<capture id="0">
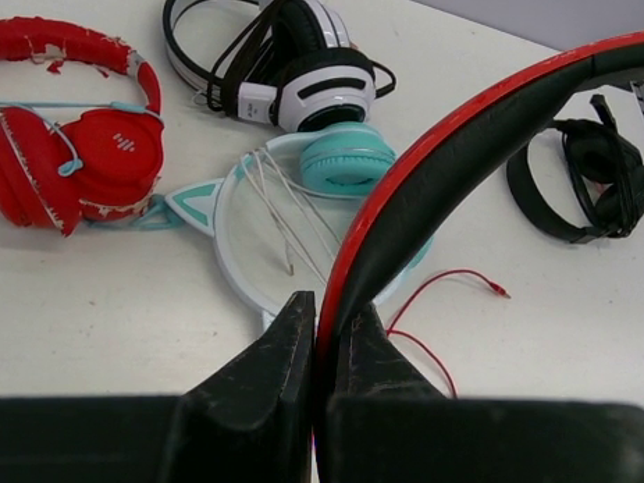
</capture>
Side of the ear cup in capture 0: left.
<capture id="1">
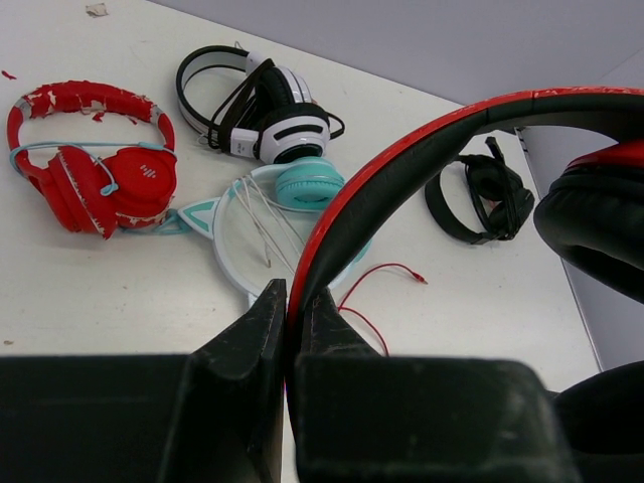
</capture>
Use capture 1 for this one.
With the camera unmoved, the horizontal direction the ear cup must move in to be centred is right.
